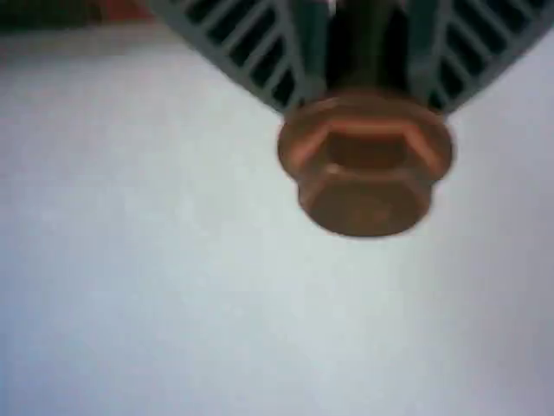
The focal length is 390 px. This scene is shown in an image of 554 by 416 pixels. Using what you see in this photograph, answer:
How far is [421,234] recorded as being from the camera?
6.64 inches

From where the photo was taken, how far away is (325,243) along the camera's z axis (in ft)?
0.566

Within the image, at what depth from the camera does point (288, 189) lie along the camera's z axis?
0.167m

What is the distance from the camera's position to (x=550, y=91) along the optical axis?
148 millimetres
